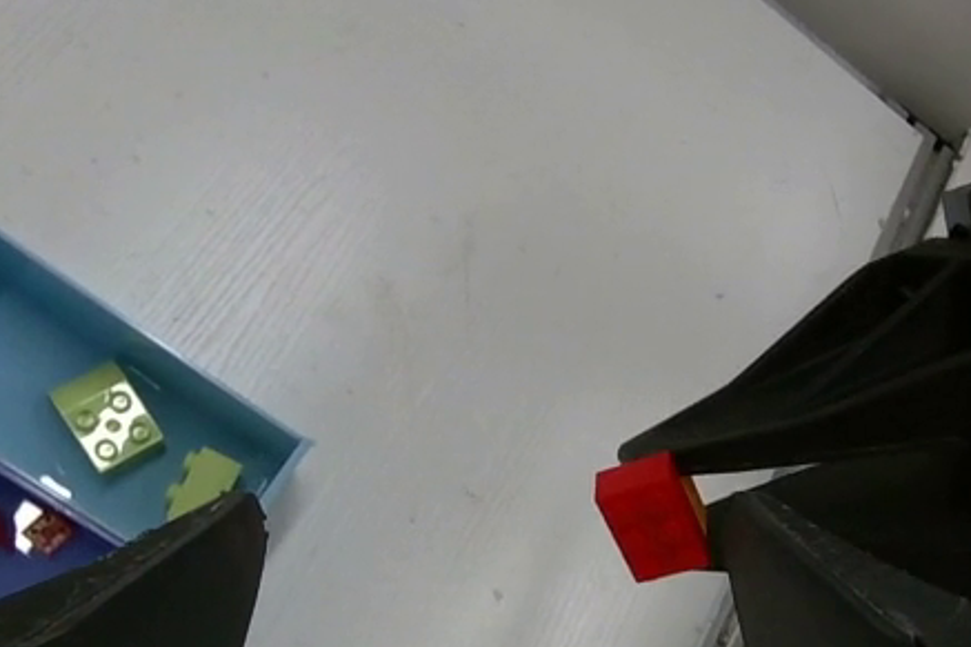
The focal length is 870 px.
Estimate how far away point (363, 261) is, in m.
0.468
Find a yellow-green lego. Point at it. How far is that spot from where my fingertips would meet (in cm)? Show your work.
Where the fingertips would meet: pixel (487, 512), depth ≈ 14.9 cm
Yellow-green lego: pixel (212, 472), depth ≈ 38.6 cm
Ahead = object depth - fingertip depth = 38.6 - 14.9 = 23.7 cm
Right of the fingertips ≈ -13.2 cm
Down from the fingertips ≈ 0.8 cm
Distance = sqrt(ahead^2 + right^2 + down^2) = sqrt(23.7^2 + (-13.2)^2 + 0.8^2) = 27.1 cm
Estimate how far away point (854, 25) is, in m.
0.645
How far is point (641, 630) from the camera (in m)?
0.482
